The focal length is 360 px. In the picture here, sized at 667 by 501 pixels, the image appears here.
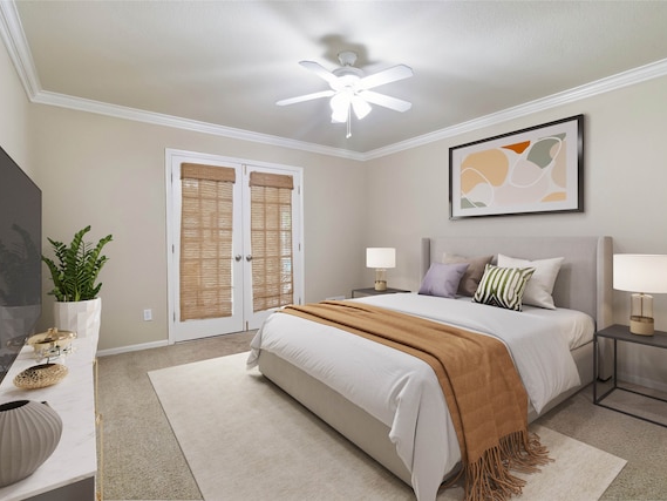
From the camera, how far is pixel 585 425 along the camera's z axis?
7.32 ft

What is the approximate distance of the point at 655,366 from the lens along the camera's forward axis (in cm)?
274

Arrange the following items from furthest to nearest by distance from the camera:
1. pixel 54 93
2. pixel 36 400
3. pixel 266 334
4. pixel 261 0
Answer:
pixel 54 93
pixel 266 334
pixel 261 0
pixel 36 400

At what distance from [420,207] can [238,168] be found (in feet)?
7.86

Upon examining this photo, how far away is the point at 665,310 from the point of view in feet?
8.86

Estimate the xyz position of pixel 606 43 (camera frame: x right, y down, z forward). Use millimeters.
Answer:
(1909, -1441, 2419)

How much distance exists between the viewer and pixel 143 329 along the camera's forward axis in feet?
12.9

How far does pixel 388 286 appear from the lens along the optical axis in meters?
5.20

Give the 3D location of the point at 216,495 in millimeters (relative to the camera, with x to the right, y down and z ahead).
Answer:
(-551, 1157, 1698)

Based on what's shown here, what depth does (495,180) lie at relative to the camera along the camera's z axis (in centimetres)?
378

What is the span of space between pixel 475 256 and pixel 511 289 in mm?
1013

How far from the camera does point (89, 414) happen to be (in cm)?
137

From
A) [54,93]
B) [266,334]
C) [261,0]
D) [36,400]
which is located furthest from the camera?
[54,93]

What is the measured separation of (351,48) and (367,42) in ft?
0.43

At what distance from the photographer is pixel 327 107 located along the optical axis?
3.65 metres

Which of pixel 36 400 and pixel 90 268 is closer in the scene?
pixel 36 400

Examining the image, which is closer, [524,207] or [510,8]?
[510,8]

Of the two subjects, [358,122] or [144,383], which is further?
[358,122]

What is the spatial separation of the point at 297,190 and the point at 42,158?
107 inches

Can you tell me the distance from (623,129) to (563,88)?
62 centimetres

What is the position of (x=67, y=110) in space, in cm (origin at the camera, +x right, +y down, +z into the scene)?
(-255, -134, 350)

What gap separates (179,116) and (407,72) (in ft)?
9.05

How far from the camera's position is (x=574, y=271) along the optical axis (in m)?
3.05
